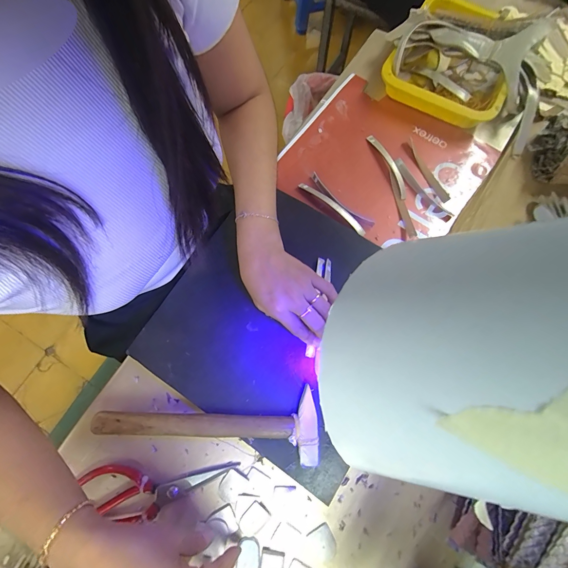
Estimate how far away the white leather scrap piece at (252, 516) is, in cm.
33.3
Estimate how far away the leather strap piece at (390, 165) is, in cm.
46.6
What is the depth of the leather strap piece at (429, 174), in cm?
46.7
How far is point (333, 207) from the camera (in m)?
0.436
